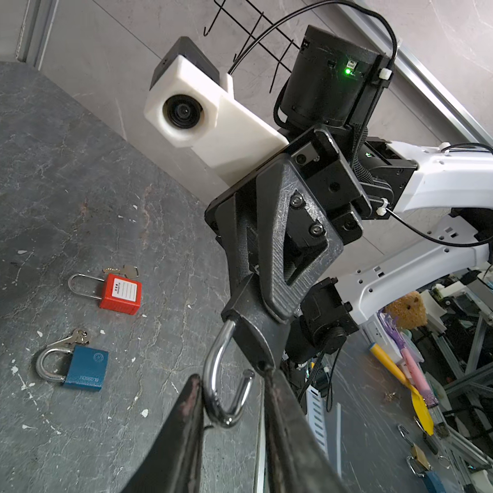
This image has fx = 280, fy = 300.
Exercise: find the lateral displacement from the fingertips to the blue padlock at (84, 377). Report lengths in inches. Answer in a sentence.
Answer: Laterally, the blue padlock at (84, 377) lies away from the gripper tips by 5.8 in to the left.
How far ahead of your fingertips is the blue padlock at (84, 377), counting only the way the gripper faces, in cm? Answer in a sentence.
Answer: Looking down the gripper's axis, the fingertips are behind the blue padlock at (84, 377) by 12.3 cm.
